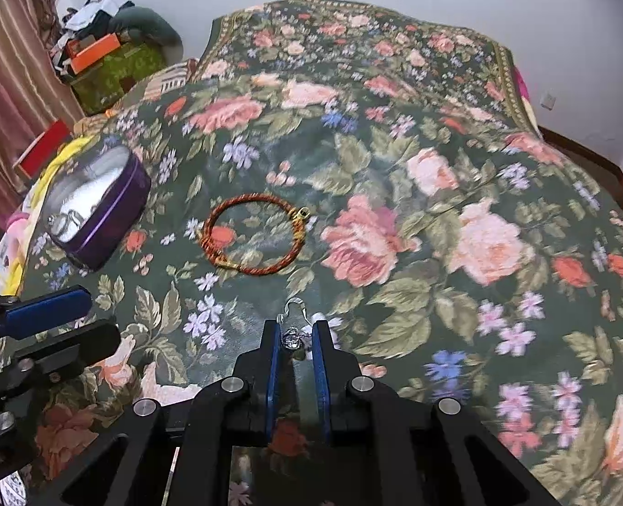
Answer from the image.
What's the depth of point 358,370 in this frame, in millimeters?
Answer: Estimated at 88 millimeters.
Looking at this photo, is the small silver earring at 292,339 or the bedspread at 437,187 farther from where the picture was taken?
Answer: That would be the bedspread.
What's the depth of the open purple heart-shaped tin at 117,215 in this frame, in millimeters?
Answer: 165 millimeters.
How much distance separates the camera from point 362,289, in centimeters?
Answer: It's about 14.3 centimeters away.
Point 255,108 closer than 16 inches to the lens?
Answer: Yep
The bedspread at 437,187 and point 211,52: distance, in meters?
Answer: I get 0.582 meters.
